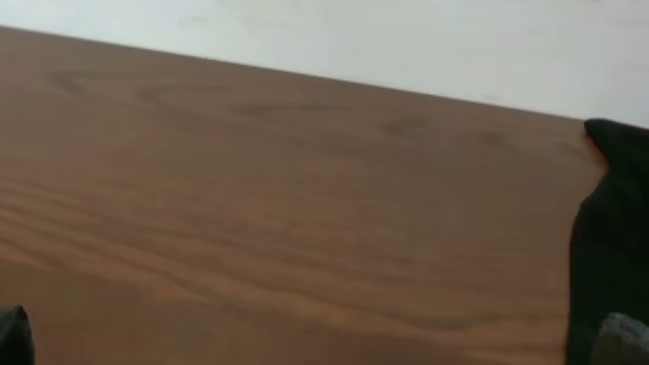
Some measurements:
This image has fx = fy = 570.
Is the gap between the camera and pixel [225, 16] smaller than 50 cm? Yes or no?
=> No.
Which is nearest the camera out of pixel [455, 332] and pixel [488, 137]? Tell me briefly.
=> It's pixel [455, 332].
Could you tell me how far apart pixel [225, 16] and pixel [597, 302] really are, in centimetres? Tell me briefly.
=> That's roughly 44.8 cm.
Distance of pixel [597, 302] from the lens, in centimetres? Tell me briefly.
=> That's 36.3 cm.
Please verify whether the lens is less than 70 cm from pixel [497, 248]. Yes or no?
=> Yes.
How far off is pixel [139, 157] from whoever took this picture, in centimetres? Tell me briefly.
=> Estimated at 45.1 cm.
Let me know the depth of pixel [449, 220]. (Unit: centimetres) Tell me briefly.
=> About 42.6 cm.
